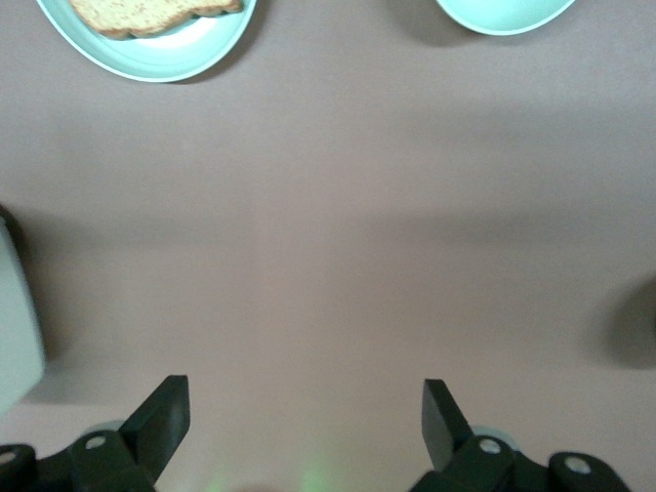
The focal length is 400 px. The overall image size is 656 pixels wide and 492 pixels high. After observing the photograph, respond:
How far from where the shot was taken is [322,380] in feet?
1.665

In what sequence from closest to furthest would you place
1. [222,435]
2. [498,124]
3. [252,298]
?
[498,124] → [252,298] → [222,435]

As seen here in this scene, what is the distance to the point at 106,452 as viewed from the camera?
0.330 ft

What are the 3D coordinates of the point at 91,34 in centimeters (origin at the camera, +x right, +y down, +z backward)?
(-21.6, -19.5, -35.5)

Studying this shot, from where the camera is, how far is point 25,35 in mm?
365

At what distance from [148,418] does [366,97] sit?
33.6cm

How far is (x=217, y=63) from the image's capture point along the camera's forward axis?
370mm

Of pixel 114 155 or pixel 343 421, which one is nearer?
pixel 114 155

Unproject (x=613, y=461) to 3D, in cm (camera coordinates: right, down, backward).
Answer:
(39.1, 29.3, -54.7)

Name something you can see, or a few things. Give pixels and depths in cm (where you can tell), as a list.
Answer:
- green plate [154, 57]: 36.2 cm
- pale-green bowl [501, 11]

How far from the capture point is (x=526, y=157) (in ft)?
1.292

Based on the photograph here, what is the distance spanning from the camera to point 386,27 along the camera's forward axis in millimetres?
354

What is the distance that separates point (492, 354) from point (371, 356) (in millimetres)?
148

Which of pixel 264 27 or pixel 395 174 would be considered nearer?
pixel 264 27

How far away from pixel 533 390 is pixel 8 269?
63.1 centimetres

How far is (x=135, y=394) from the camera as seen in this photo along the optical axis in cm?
52.7

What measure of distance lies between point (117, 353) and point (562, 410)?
0.579 metres

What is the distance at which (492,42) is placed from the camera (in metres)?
0.356
